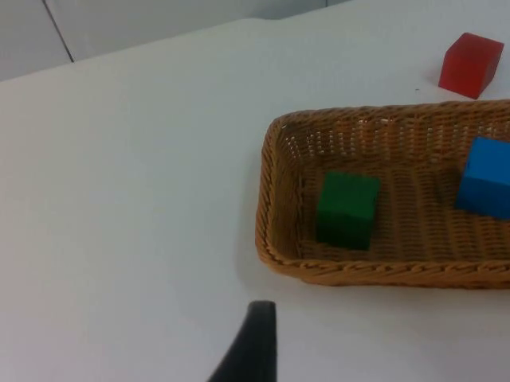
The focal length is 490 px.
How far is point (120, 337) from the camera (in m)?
0.431
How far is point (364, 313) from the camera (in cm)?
42.1
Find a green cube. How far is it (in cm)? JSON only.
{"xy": [348, 208], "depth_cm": 42.0}
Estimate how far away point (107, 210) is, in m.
0.528
